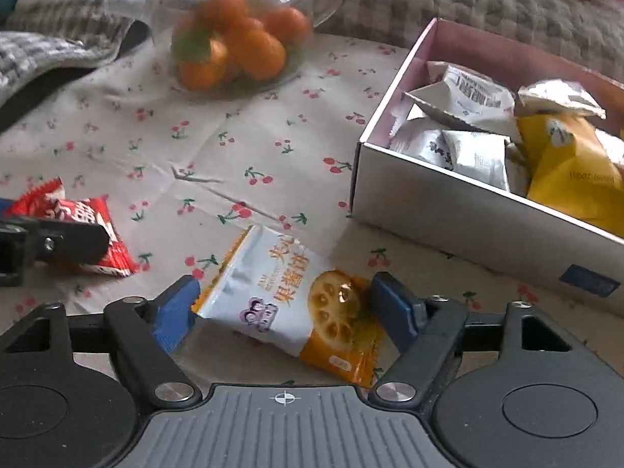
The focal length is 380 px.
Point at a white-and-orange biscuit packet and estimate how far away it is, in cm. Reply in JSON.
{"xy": [275, 292], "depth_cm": 12.6}
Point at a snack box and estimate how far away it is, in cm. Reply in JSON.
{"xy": [412, 198], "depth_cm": 15.6}
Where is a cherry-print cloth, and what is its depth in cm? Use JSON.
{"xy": [184, 171], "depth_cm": 22.0}
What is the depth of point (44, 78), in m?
0.289
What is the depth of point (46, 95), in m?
0.295
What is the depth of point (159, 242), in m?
0.184
